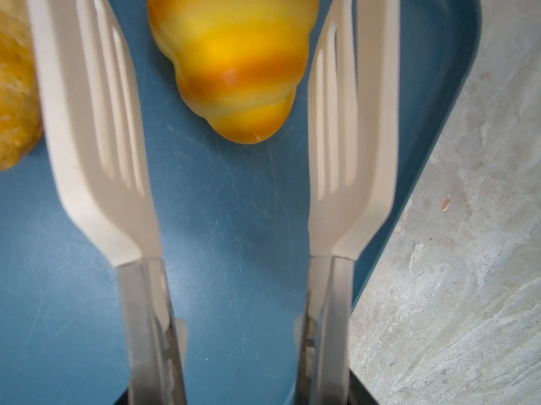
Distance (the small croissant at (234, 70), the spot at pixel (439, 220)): 0.187 m
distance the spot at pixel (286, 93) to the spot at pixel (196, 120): 0.050 m
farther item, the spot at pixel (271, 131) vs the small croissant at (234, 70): the spot at pixel (271, 131)
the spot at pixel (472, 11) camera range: 0.151 m
